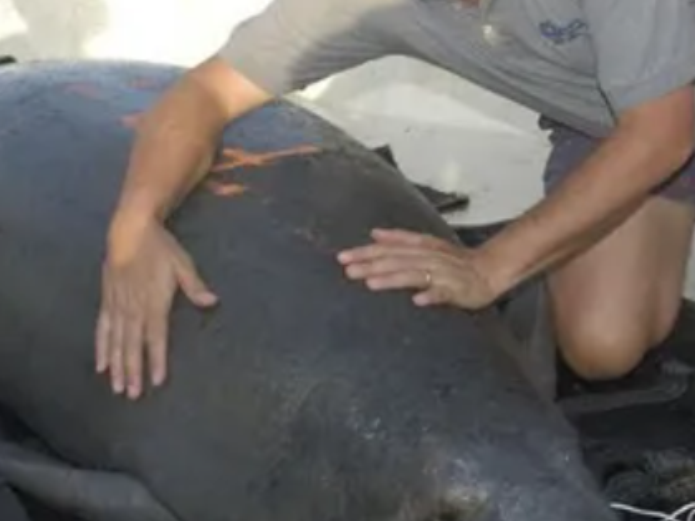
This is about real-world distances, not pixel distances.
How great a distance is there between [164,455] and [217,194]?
0.64 metres

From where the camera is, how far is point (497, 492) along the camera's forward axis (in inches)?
106

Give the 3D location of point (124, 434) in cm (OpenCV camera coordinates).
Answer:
(-44, 34, 322)

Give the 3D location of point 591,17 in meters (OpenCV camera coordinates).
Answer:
(0.52, -0.52, 3.44)

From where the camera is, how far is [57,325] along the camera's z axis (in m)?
3.48

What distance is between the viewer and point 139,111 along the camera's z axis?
3936 mm

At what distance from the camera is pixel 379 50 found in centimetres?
388

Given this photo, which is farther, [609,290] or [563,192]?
[609,290]

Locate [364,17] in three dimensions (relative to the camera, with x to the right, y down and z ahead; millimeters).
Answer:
(41, -568, 3744)

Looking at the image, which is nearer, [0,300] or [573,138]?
[0,300]

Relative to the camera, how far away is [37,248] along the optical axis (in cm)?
360

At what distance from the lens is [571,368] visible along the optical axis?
416 cm

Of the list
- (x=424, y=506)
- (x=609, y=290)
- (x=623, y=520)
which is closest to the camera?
(x=424, y=506)

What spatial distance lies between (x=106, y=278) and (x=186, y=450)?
45 centimetres

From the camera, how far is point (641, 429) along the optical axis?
3.86 m

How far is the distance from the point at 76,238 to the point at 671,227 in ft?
5.29

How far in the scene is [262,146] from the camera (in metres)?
3.72

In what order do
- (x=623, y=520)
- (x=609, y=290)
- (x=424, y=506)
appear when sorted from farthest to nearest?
(x=609, y=290)
(x=623, y=520)
(x=424, y=506)

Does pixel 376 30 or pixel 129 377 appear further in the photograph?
pixel 376 30

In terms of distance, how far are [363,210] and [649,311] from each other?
103cm

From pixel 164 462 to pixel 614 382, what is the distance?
56.5 inches

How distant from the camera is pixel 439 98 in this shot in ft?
22.0

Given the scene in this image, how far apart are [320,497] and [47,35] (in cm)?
446
